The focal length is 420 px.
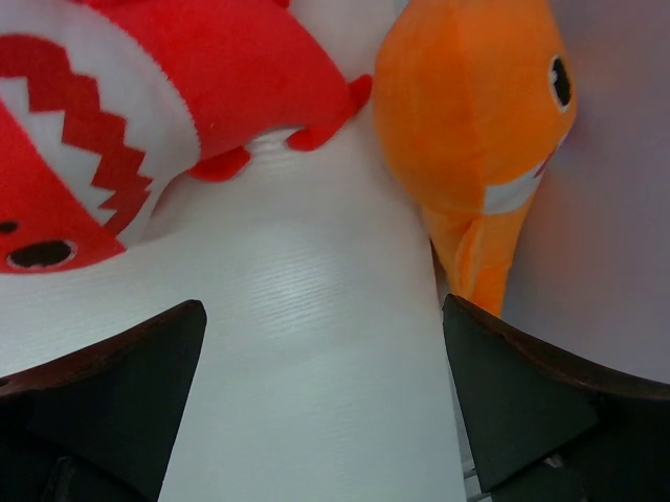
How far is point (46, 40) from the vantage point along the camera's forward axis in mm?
131

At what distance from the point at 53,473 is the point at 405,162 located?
0.177 meters

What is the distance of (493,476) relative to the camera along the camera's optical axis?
103 millimetres

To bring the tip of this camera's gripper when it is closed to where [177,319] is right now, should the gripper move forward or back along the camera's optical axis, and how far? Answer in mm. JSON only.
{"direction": "back", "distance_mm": 26}

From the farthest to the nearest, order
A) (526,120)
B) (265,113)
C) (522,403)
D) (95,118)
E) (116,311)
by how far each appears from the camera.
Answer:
(116,311) > (265,113) > (526,120) > (95,118) > (522,403)

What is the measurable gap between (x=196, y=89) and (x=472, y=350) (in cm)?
14.3

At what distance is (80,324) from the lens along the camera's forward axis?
9.38 inches

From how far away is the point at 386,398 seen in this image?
30.7cm

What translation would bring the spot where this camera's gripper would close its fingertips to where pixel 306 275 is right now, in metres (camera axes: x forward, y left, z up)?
(0.119, 0.015, 0.005)

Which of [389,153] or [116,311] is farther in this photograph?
[116,311]

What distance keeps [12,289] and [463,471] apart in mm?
352

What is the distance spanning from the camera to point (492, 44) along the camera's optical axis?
158 millimetres

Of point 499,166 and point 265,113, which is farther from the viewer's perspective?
point 265,113

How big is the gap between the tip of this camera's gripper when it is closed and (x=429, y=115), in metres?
0.094

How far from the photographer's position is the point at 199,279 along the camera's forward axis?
0.822 feet

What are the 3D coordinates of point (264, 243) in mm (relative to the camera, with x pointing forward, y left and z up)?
(256, 45, 7)

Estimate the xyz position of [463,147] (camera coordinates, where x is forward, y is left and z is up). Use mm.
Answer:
(173, -53, 45)

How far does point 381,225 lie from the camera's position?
10.79 inches

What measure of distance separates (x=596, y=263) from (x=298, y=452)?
0.753 feet

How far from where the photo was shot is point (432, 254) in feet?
0.954

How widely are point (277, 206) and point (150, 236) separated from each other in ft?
0.248

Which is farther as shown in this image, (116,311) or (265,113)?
(116,311)

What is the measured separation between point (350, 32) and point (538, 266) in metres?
0.183

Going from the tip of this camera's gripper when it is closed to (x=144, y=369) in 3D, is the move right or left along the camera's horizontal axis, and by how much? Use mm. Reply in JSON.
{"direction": "left", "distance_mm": 43}

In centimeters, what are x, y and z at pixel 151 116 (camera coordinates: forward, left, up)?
(15.5, 7.0, 5.2)

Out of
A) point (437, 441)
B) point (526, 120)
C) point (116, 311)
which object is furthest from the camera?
point (437, 441)

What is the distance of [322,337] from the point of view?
11.08 inches
